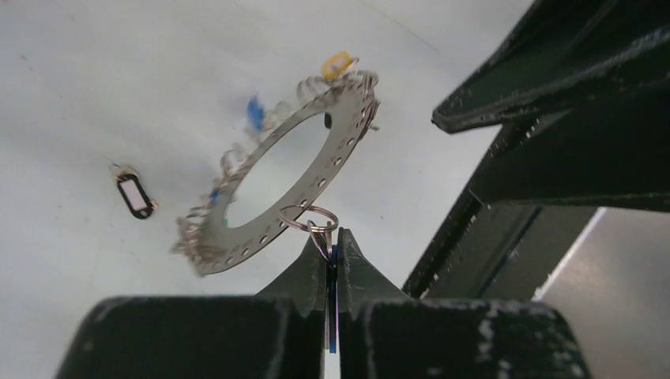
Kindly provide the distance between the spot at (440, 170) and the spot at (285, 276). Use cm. 29.4 centimetres.
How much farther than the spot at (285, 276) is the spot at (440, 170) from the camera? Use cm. 26.5 centimetres.
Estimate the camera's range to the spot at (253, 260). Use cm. 36.4 centimetres.
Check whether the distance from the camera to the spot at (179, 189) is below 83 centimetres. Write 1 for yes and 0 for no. 1
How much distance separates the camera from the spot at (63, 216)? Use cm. 33.9 centimetres.
